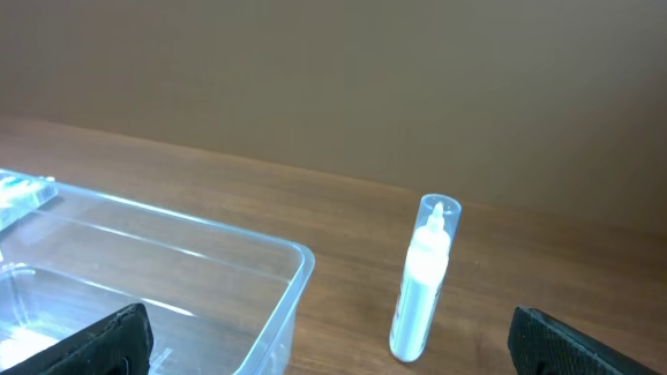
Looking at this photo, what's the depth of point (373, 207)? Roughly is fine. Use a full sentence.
The distance between the lens and point (373, 207) is 21 inches.
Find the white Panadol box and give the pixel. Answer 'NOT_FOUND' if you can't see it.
NOT_FOUND
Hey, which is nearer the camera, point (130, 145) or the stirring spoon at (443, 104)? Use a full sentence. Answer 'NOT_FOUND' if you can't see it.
NOT_FOUND
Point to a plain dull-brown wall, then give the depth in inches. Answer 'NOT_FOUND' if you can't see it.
(344, 50), 21 inches
